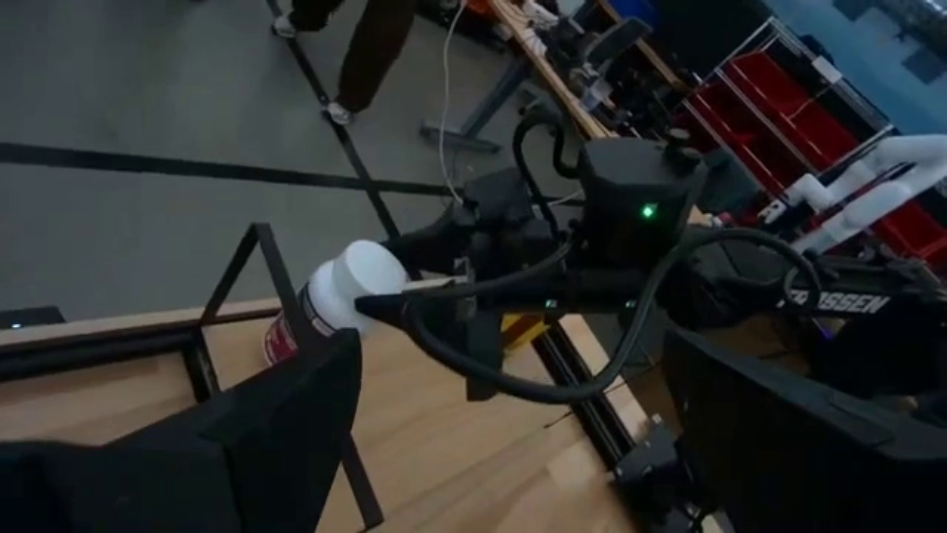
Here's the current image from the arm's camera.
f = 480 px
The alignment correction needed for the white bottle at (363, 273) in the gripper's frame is 9.0 cm to the left and 6.0 cm down.
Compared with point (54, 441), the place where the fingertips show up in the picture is higher.
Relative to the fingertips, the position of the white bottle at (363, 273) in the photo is higher.
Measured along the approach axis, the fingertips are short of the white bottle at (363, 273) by 21.8 cm.
